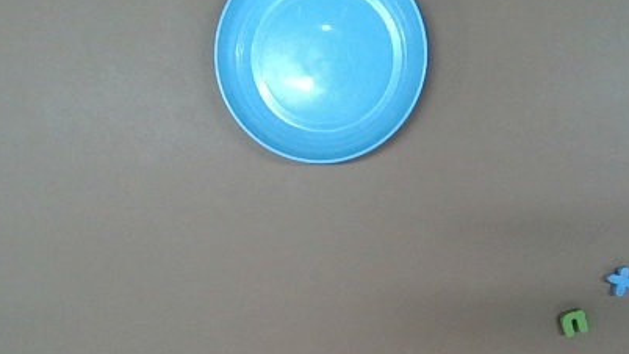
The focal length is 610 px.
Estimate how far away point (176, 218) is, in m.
0.616
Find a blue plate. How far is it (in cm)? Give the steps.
Location: (323, 44)
Opposite edges: (215, 53), (426, 53)
Span in the image = 426 - 215 = 211 px
Physical span ≈ 19.8 cm
Depth = focal length * physical span / span in the image = 610 * 19.8 / 211 = 57.2 cm
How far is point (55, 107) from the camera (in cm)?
60.4
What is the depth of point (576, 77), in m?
0.580
